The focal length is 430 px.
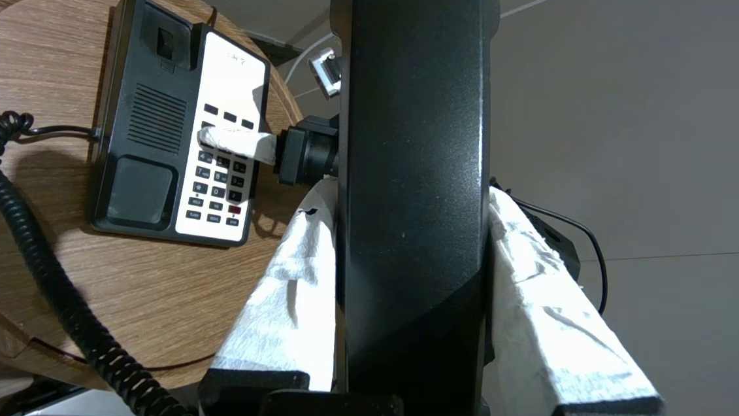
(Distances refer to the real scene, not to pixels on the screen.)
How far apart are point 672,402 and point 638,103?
20.12 inches

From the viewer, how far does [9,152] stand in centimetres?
33.2

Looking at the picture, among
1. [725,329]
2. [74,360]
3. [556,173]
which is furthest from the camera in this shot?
[556,173]

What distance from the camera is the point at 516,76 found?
2.820ft

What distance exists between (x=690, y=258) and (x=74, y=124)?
2.825ft

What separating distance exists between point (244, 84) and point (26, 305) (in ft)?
0.934

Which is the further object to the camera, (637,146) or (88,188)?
(637,146)

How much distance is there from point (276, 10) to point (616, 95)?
0.607 meters

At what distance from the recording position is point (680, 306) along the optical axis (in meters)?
0.695

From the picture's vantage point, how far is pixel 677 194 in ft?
2.287

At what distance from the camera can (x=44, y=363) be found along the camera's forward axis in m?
0.327

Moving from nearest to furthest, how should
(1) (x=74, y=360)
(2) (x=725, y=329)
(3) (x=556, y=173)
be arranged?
(1) (x=74, y=360) → (2) (x=725, y=329) → (3) (x=556, y=173)

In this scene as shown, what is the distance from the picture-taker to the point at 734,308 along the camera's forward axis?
655 millimetres

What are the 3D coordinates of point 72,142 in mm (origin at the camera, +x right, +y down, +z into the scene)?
(-260, -57, 367)

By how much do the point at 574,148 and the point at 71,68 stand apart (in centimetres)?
77.4

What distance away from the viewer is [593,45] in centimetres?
77.3

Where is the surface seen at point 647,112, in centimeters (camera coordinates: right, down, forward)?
(47.5, -16.3, 72.4)

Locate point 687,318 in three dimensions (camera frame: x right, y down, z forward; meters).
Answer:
(0.524, 0.182, 0.690)

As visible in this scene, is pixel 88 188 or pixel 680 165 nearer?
pixel 88 188

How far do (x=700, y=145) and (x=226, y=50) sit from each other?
0.727 m

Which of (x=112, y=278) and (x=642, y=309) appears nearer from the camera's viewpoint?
(x=112, y=278)

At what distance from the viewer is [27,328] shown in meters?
0.329

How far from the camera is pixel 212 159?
432mm
